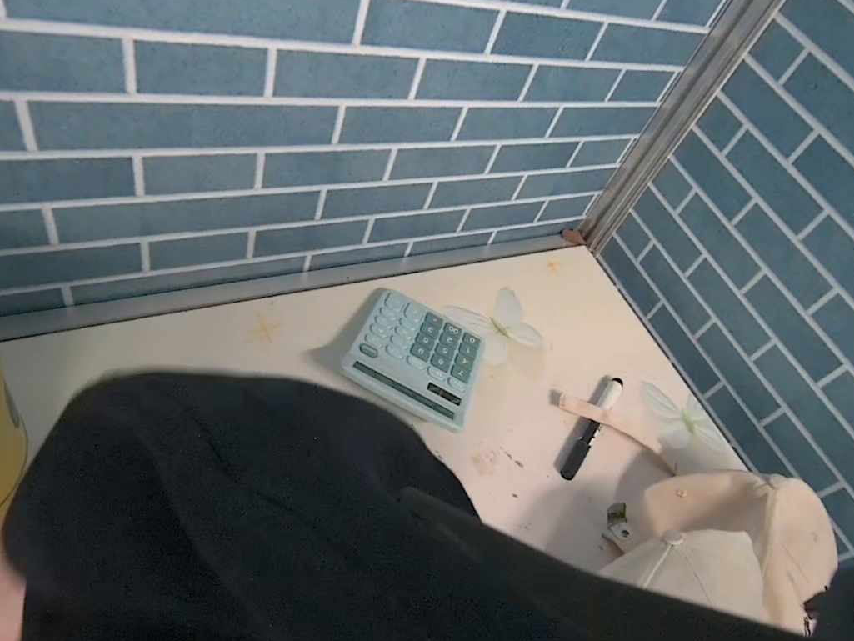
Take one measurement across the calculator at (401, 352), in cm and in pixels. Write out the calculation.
True size: about 11.9 cm
Opposite edges: (359, 330), (472, 388)
Size in the image = sqrt((472 - 359)^2 + (388 - 330)^2) = 127 px
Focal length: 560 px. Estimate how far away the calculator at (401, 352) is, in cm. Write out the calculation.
Depth = focal length * true size / size in the image = 560 * 11.9 / 127 = 52.5 cm
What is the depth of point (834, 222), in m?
0.57
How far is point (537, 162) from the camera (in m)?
0.65
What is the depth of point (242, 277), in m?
0.57
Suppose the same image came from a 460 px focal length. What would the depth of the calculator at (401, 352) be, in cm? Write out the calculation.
Depth = focal length * true size / size in the image = 460 * 11.9 / 127 = 43.1 cm
